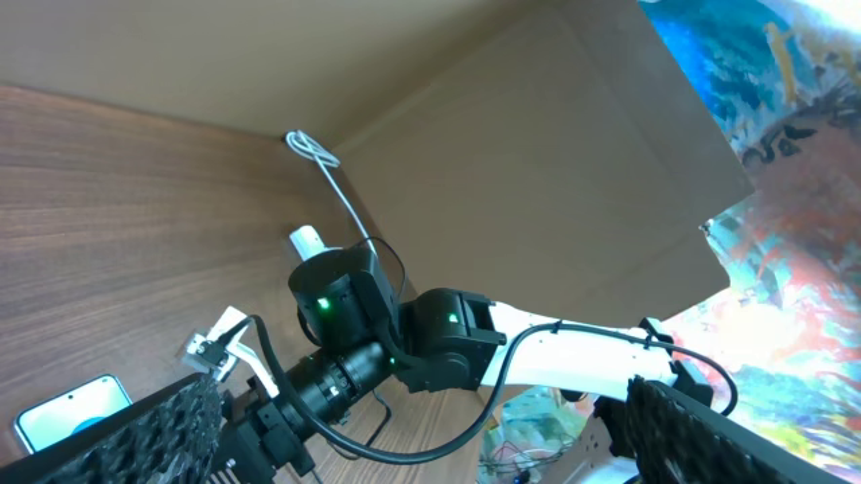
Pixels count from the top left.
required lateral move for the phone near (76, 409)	left
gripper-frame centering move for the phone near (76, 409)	left by 0.26 m, down by 0.18 m
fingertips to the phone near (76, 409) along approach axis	0.16 m
